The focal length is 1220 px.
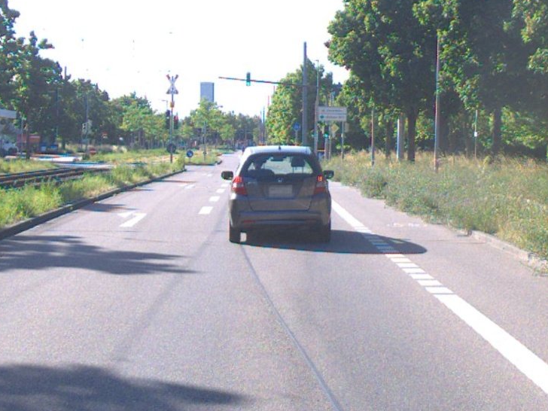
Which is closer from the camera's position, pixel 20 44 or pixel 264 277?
pixel 264 277

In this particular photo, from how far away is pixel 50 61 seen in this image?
75982 mm

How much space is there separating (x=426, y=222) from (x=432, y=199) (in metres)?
0.83

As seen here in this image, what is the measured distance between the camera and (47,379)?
8158 millimetres

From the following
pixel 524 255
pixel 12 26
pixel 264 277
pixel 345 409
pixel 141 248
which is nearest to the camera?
pixel 345 409

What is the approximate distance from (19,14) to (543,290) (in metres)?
54.4

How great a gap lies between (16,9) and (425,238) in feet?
157

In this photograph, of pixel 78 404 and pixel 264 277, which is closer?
pixel 78 404

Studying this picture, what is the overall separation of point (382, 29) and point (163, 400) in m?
51.2

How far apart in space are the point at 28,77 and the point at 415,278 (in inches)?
2519

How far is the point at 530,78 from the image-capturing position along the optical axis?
120ft

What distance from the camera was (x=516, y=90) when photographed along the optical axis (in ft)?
119

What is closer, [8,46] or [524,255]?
[524,255]

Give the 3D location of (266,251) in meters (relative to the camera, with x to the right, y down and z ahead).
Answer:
(-0.10, 0.63, 17.97)

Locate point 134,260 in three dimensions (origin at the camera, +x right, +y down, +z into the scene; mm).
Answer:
(-1879, 698, 16597)

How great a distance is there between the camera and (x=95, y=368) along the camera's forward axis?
860 cm

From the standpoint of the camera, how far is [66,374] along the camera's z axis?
833cm

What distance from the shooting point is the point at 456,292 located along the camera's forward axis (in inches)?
511

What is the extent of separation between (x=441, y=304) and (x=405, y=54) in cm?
4545

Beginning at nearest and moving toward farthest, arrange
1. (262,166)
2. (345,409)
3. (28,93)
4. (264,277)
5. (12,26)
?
(345,409)
(264,277)
(262,166)
(12,26)
(28,93)

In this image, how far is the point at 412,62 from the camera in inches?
2204

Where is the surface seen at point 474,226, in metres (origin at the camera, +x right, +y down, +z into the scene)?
(3.55, 0.36, 21.35)

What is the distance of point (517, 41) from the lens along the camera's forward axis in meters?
34.5
